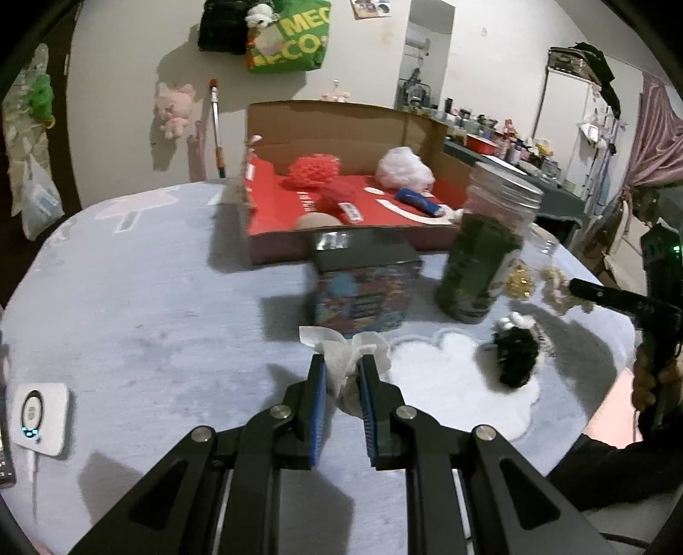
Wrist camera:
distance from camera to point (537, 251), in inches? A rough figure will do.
Around 8 inches
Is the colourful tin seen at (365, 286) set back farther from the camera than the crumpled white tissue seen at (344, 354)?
Yes
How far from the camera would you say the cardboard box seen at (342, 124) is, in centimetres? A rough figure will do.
Around 38 centimetres
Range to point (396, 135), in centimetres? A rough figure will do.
Around 42 centimetres
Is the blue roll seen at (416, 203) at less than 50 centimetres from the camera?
Yes
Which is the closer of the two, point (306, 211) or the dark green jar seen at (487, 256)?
The dark green jar seen at (487, 256)
